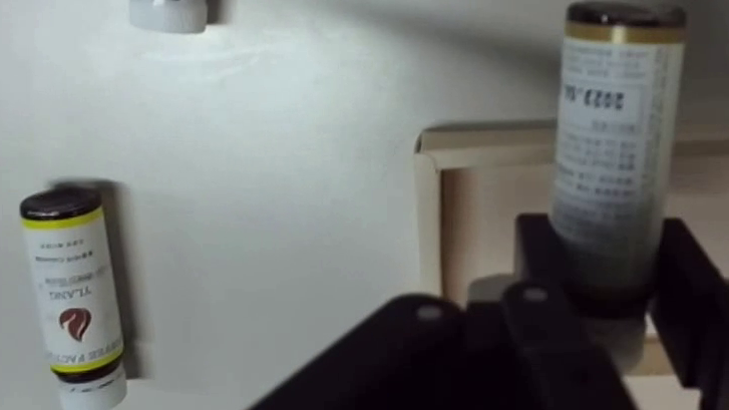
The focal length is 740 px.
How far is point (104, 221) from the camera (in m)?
0.250
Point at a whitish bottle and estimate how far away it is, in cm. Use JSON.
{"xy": [619, 120], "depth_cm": 14.5}
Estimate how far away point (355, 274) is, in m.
0.268
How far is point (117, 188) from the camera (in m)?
0.254
